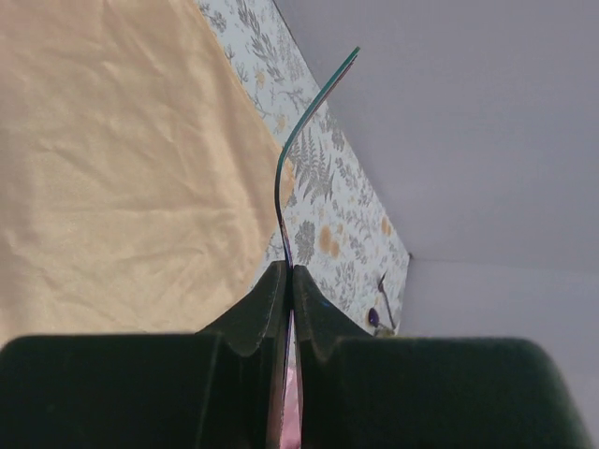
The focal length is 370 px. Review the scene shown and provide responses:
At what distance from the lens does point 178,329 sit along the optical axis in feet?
1.020

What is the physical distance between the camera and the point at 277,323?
0.088 metres

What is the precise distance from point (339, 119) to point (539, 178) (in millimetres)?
353

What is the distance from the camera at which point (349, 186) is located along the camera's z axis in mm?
628

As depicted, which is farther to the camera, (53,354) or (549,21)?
(549,21)

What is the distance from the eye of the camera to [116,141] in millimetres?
258

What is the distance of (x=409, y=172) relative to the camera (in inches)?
27.00

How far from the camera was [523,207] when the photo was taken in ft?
2.287

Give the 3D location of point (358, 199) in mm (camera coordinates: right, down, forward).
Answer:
(122, -51, 670)

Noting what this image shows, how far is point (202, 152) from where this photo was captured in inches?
13.00

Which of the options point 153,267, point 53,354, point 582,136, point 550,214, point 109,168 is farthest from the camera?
point 550,214

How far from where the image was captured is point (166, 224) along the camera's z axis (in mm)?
298

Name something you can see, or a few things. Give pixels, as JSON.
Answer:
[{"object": "dark fork", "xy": [277, 192]}]

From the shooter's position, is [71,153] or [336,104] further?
[336,104]

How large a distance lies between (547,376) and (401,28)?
0.490m

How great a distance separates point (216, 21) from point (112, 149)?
6.72 inches

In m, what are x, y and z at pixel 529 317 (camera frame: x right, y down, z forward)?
(0.563, 0.213, 0.862)

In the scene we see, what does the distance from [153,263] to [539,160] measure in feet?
1.946
